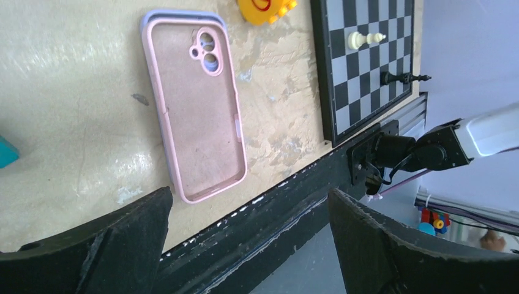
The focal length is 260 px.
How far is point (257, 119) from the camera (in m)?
0.301
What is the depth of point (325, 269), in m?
0.448
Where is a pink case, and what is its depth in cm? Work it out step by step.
Position in the image: (195, 92)
Edge pixels: (181, 19), (216, 193)
Size in pixels = √((216 − 181)² + (193 − 19)²) = 177 px
True size ≈ 15.4 cm
Distance from the camera = focal length × true size / size in pixels = 260 × 15.4 / 177 = 22.6 cm
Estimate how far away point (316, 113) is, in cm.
37.6
